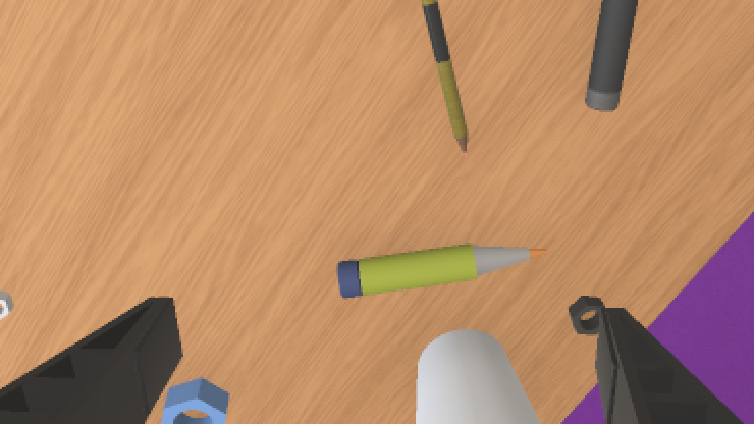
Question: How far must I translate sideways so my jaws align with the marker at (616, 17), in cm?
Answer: 7.8 cm to the right

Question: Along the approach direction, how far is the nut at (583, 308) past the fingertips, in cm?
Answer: 23.6 cm

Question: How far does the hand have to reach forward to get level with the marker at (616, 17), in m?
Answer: 0.227 m

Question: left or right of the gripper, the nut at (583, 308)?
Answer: Right

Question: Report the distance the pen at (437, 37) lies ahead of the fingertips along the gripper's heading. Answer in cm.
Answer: 22.1 cm

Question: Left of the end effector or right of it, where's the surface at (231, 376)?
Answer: Left

